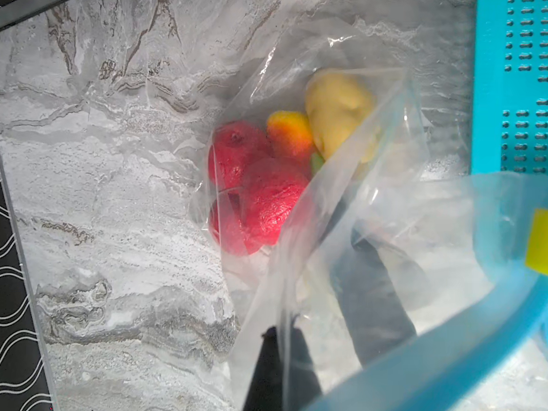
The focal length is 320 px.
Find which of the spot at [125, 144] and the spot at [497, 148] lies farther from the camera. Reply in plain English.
Between the spot at [125, 144] and the spot at [497, 148], the object deeper in the scene is the spot at [125, 144].

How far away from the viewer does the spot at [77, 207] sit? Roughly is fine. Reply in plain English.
Measured from the camera, the spot at [77, 207] is 38 cm away.

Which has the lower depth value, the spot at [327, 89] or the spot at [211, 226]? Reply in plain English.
In this photo, of the spot at [327, 89] and the spot at [211, 226], the one closer to the camera is the spot at [327, 89].

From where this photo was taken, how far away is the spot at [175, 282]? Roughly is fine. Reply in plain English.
Along the camera's viewing axis, the spot at [175, 282] is 36 cm out.

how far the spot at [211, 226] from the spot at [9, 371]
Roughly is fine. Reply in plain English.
The Euclidean distance from the spot at [211, 226] to the spot at [9, 371] measures 34 cm.

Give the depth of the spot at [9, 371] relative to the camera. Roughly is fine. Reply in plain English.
The image puts the spot at [9, 371] at a depth of 44 cm.

